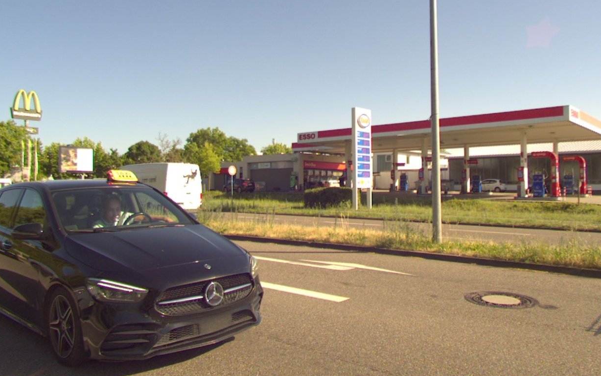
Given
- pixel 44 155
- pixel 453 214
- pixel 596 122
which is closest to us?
pixel 453 214

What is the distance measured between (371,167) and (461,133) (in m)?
10.7

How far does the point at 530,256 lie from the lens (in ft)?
27.0

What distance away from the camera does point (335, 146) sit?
47.0 m

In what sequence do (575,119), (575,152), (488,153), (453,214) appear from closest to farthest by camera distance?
(453,214) → (575,119) → (575,152) → (488,153)

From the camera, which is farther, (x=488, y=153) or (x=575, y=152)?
(x=488, y=153)

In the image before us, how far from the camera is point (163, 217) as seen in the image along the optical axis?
6.04 m

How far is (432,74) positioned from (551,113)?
25382 mm

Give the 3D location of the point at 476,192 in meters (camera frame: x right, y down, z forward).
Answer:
(16.92, 0.41, 46.81)

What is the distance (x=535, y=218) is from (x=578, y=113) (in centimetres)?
1251

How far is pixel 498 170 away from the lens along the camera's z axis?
5644 cm

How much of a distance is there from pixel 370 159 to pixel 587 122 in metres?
15.9

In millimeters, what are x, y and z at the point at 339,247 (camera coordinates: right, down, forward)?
(839, 1242, 10449)

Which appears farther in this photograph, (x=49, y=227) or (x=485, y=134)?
(x=485, y=134)

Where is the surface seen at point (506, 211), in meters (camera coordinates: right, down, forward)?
(12.39, 1.34, 29.35)

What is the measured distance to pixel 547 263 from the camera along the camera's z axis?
7.92 metres

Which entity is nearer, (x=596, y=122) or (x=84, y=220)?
(x=84, y=220)

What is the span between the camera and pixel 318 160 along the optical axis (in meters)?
57.1

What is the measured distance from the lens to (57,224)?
4418mm

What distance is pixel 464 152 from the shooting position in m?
62.9

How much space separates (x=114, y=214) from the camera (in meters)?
5.93

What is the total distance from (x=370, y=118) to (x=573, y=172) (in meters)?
20.8

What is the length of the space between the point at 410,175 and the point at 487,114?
30275mm
